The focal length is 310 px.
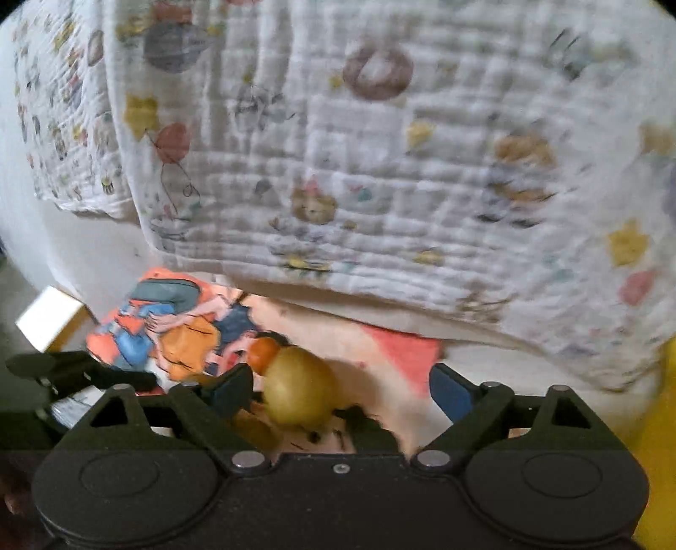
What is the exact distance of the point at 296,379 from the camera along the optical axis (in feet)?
0.68

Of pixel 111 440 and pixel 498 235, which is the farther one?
pixel 498 235

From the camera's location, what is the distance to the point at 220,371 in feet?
0.88

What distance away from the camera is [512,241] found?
159 millimetres

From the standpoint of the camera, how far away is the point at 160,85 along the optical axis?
139 mm

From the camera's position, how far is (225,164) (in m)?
0.18

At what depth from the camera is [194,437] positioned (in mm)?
61

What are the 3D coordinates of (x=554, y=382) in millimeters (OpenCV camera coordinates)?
(189, 81, 226)

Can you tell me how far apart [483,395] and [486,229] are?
10.4cm

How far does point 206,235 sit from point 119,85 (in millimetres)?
127

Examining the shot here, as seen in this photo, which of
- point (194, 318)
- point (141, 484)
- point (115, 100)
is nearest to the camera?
point (141, 484)

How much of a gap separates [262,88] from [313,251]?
0.368ft

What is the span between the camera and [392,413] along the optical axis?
23.3 cm

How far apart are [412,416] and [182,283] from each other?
29.4 centimetres

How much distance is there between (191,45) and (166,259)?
6.21 inches

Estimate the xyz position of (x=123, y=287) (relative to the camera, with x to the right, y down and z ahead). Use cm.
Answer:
(-39.8, -0.8, 47.7)

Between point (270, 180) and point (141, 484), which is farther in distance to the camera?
point (270, 180)

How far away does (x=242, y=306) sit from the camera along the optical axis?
32.2cm

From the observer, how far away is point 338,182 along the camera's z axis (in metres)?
0.18

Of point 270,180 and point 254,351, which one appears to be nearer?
point 270,180

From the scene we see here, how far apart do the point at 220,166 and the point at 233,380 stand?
0.14 metres

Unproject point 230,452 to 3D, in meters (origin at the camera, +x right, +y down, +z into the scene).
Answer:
(-0.022, 0.032, 0.055)

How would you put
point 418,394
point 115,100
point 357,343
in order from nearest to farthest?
point 115,100 → point 418,394 → point 357,343
